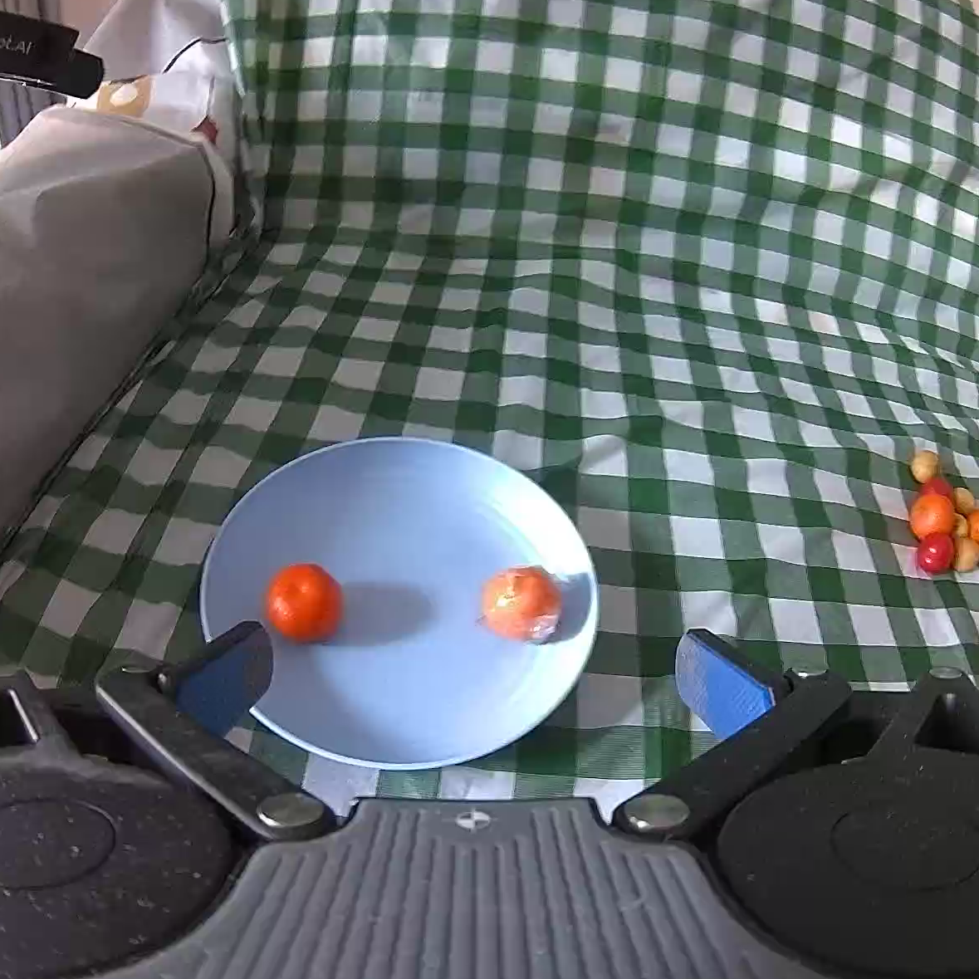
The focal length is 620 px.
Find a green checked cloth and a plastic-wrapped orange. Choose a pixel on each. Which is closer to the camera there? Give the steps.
Green checked cloth: pixel (700, 226), depth ≈ 53.2 cm
Plastic-wrapped orange: pixel (521, 601), depth ≈ 28.1 cm
Compare the depths: 28.1 < 53.2
Closer to the camera: plastic-wrapped orange
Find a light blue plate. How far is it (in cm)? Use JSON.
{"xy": [409, 522], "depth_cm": 33.6}
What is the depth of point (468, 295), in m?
0.511
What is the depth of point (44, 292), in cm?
29.2
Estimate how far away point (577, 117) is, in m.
0.496
